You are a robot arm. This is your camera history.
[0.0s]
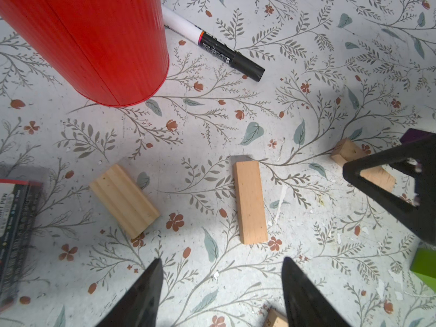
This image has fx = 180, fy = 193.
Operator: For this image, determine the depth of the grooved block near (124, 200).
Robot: 16.6 centimeters
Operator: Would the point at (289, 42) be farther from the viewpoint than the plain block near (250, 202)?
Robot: yes
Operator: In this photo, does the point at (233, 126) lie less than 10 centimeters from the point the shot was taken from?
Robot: no
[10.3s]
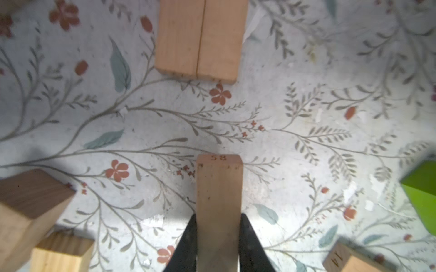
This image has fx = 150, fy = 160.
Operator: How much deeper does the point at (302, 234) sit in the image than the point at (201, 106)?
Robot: 2.1 centimeters
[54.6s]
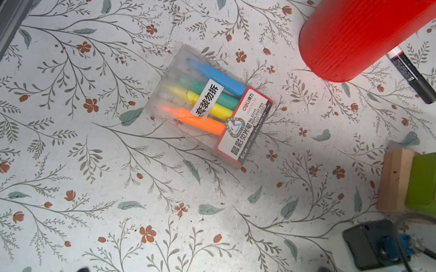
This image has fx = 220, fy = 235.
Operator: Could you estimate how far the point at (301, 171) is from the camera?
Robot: 30.0 centimeters
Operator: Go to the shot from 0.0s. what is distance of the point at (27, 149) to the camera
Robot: 17.5 centimeters
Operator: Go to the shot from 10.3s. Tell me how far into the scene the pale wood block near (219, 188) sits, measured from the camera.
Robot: 8.0 centimeters
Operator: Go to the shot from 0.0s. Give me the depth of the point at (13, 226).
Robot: 14.8 centimeters
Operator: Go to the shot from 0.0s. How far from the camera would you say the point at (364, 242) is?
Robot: 20.6 centimeters
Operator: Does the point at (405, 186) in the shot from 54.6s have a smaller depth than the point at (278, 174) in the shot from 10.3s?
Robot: no
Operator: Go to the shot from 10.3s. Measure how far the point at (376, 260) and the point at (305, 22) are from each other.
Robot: 20.2 centimeters
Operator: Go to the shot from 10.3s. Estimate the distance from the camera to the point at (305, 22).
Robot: 10.7 centimeters
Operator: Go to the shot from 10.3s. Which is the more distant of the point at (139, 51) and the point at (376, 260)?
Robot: the point at (376, 260)
